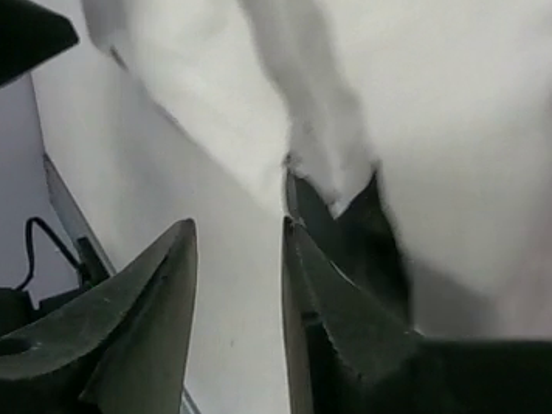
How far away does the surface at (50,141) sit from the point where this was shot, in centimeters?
75
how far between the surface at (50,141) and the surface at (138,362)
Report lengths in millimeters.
723
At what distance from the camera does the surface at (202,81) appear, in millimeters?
200
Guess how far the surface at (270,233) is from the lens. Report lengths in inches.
10
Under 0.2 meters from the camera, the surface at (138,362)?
Yes.
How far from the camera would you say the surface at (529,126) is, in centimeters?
9
